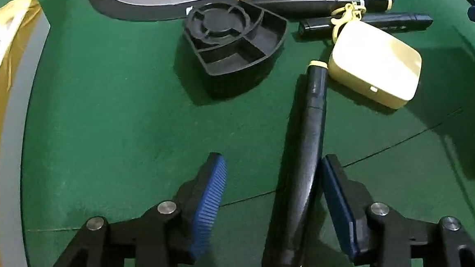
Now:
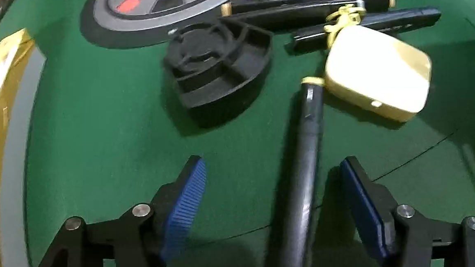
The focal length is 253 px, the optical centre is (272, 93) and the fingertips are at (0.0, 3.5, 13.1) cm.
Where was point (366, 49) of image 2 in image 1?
[367, 43]
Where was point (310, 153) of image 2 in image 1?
[316, 125]
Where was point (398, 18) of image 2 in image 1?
[394, 20]
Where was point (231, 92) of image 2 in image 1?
[248, 66]
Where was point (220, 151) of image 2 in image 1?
[233, 119]
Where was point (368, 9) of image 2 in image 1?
[368, 8]
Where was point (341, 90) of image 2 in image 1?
[343, 74]
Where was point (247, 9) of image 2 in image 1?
out of view
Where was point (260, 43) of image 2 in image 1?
[273, 27]
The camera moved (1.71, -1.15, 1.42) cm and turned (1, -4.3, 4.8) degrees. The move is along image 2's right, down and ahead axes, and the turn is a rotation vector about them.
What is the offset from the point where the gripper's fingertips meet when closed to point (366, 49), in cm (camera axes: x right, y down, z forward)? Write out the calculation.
Same point in image 1: (367, 43)
Lens distortion: too large to triangulate
Depth by eye ≈ 13.9 cm
Right of the camera ≈ 5.5 cm
Down from the camera ≈ -2.6 cm
From the fingertips = (right, down, depth) − fingertips = (5.5, -2.6, 13.9) − (0.0, 3.5, 13.1) = (5.5, -6.1, 0.8) cm
Between the fingers? no
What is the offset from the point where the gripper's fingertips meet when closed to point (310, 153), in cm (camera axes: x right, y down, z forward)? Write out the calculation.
Same point in image 1: (316, 125)
Lens distortion: small
With the camera's turn undone = (316, 125) rotated by (-1, 4.3, -4.8) degrees = (339, 125)
Shift in x = 339 − 310 = 29 px
Pixels from centre = 339 − 272 = 67 px
Depth = (focal length × move right − pixels from centre × move ahead) ÷ shift = (253 × 1.71 − 67 × 1.42) ÷ 29 = (432.63 − 95.14) ÷ 29 = 337.49 ÷ 29 = 11.6 cm
Right of the camera = (x − centre x) × depth ÷ focal length = (310 − 272) × 11.6 ÷ 253 = 1.7 cm
Down from the camera = (y − centre y) × depth ÷ focal length = (153 − 93) × 11.6 ÷ 253 = 2.8 cm
From the fingertips = (right, down, depth) − fingertips = (1.7, 2.8, 11.6) − (0.0, 3.5, 13.1) = (1.7, -0.7, -1.5) cm
Between the fingers? yes
